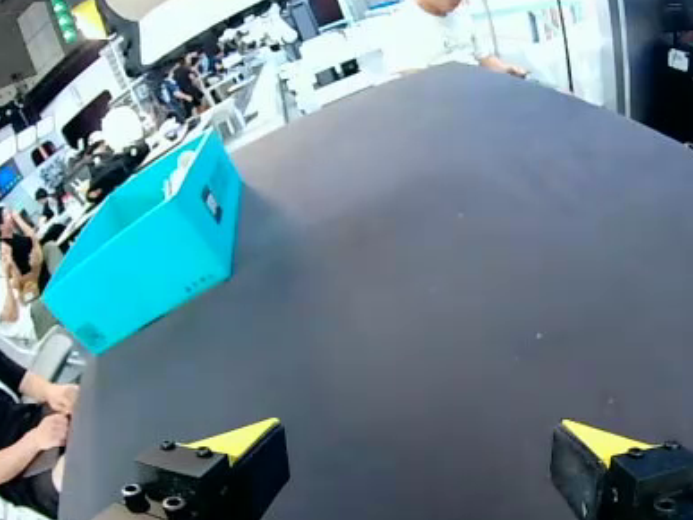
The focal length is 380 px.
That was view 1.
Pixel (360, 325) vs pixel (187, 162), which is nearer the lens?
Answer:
pixel (360, 325)
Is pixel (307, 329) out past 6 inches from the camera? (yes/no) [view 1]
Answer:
yes
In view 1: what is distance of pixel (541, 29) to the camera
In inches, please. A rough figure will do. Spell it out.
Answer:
eighty-nine inches
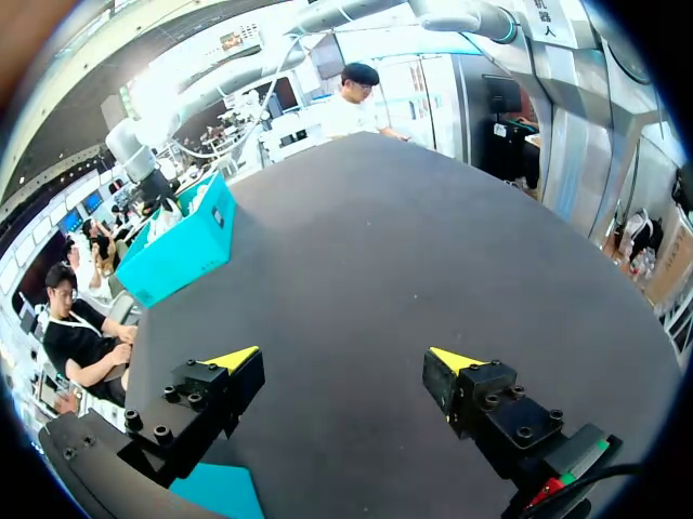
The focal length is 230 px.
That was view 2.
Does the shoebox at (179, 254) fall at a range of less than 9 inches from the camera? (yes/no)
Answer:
no
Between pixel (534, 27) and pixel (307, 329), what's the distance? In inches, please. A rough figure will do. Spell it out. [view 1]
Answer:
one hundred twenty inches
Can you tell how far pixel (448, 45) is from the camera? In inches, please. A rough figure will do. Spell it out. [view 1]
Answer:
fifty-two inches
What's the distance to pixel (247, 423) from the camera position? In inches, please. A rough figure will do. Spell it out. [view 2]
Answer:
eight inches
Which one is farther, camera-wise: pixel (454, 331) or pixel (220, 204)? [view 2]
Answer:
pixel (220, 204)
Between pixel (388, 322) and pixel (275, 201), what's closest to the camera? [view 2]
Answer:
pixel (388, 322)
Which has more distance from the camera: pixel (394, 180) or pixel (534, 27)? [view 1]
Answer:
pixel (534, 27)
